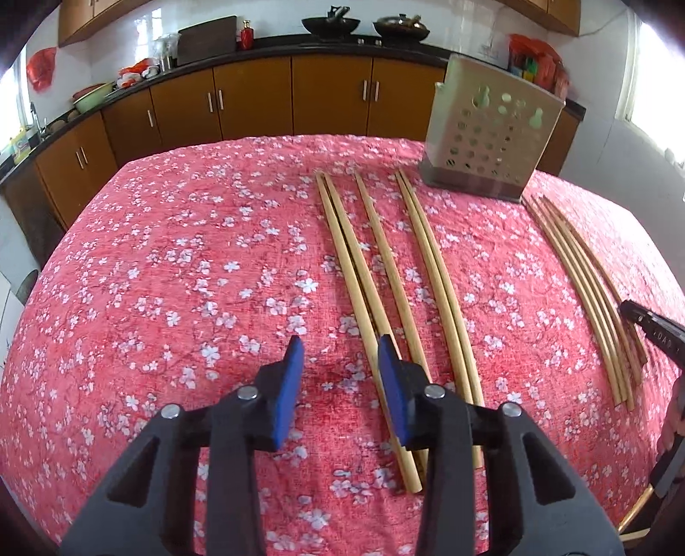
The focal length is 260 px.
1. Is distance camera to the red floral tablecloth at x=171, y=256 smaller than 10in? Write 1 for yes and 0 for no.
1
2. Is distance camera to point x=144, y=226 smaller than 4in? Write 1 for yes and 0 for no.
0
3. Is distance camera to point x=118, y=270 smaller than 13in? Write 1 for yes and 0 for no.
1
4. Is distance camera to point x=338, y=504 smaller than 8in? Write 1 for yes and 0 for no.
1
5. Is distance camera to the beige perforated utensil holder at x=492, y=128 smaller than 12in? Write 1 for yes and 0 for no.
1
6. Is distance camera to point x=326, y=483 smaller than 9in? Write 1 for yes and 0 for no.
1
